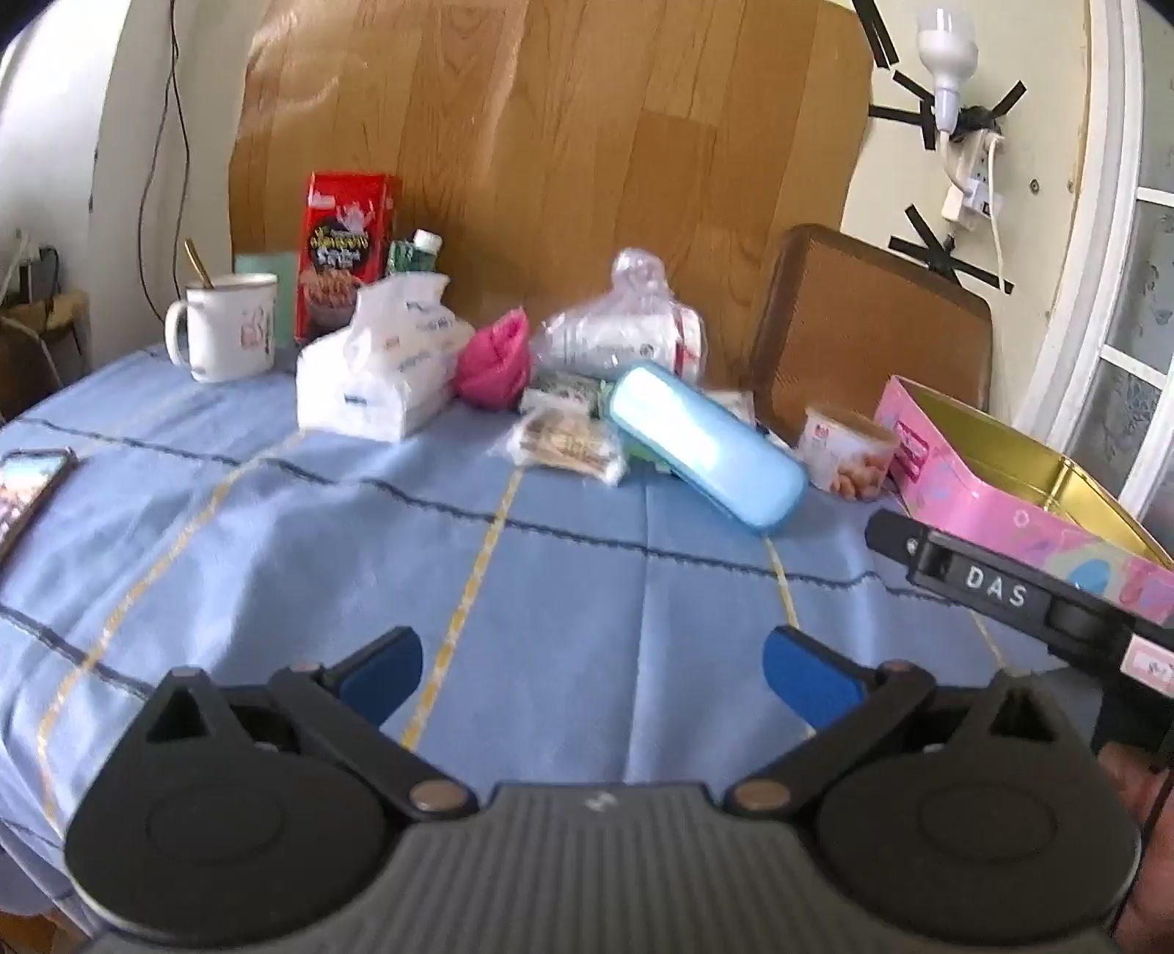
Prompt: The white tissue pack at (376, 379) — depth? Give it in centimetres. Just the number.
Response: 31.1

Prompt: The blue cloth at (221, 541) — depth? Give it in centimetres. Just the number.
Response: 21.3

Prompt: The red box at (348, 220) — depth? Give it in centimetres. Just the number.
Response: 42.8

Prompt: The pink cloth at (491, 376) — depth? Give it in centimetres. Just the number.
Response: 38.6

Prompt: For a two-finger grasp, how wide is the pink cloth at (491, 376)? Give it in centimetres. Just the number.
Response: 5.2

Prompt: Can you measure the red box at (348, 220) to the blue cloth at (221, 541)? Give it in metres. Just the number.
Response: 0.362

